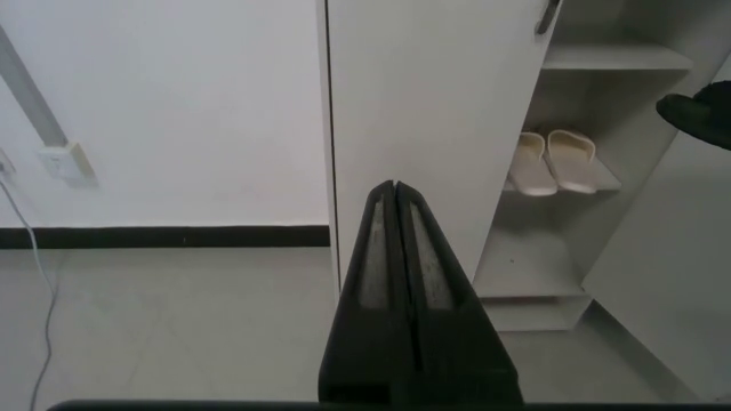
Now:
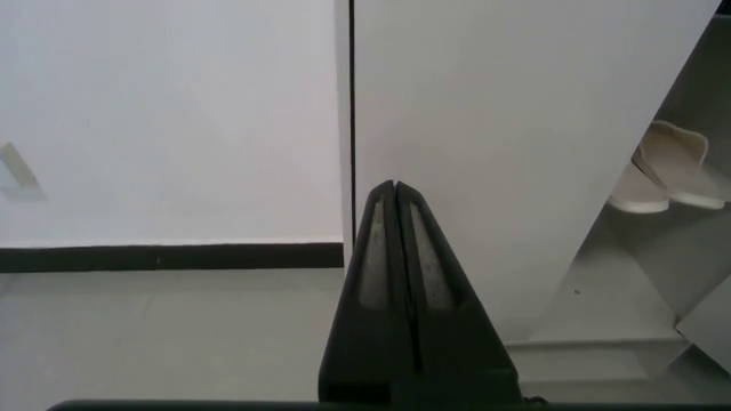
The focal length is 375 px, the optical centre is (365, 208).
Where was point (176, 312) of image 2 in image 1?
[202, 279]
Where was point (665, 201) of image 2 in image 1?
[554, 187]
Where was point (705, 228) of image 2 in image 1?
[598, 210]
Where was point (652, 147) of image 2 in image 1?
[557, 151]
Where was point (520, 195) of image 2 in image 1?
[445, 181]
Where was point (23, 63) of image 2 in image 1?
[100, 86]
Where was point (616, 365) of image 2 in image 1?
[545, 318]
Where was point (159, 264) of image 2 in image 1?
[186, 242]
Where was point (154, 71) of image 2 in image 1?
[195, 91]
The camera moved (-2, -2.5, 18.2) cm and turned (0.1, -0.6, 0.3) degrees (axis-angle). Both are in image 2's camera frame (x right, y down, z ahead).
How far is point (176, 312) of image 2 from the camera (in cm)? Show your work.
Match in image 1: (202, 279)
Lens distortion: small
Without the rotation = (202, 279) rotated by (-0.1, 0.6, -0.3) degrees = (207, 280)
Shift in y = 280 − 312 = -32 px
Pixels from centre = 280 − 208 = 72 px
Depth = (focal length × move down − pixels from centre × move ahead) / shift = (375 × (-2.5) − 72 × 18.2) / (-32) = (-937.5 − 1310.4) / (-32) = -2247.9 / (-32) = 70.2 cm
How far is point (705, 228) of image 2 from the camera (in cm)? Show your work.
Match in image 1: (598, 210)
Lens distortion: small
Without the rotation = (598, 210) rotated by (-0.1, 0.6, -0.3) degrees = (603, 209)
Shift in x = 603 − 705 = -102 px
Pixels from centre = 603 − 365 = 238 px
Depth = (focal length × move right − pixels from centre × move ahead) / shift = (375 × (-2) − 238 × 18.2) / (-102) = (-750 − 4331.6) / (-102) = -5081.6 / (-102) = 49.8 cm
